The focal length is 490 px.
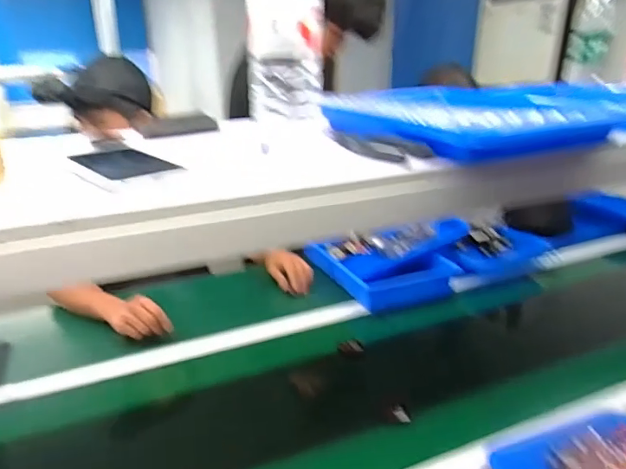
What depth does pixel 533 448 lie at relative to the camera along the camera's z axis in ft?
2.126

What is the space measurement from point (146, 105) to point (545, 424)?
39.90 inches

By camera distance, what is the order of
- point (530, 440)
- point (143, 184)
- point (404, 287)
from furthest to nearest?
point (404, 287) > point (530, 440) > point (143, 184)

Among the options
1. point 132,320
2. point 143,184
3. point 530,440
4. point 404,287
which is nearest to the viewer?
point 143,184

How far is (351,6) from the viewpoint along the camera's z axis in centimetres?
125.2

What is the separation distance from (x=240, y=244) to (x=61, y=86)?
593 mm

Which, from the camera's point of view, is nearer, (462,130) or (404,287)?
(462,130)

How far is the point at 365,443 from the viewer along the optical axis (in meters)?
0.764

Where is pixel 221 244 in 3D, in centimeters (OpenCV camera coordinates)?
(-26.1, 3.0, 137.6)

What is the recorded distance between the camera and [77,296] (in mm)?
1017

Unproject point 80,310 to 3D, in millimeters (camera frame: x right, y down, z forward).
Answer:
(-511, 166, 1038)

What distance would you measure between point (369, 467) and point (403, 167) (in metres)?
0.498

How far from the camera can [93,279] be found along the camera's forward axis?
136.1 centimetres

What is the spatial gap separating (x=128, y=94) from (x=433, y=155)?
0.805 meters

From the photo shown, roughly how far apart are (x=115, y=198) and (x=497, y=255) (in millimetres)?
1031

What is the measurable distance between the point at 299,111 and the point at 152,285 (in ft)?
3.382

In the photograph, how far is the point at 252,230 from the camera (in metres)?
1.367

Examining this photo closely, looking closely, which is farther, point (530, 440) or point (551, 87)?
point (551, 87)

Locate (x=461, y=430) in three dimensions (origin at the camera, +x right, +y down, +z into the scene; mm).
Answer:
(230, 307, 761)

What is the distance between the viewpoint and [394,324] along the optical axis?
122.6cm

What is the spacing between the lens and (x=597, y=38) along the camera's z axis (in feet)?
3.145

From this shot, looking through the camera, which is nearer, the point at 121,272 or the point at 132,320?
the point at 132,320

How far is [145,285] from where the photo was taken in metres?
1.383
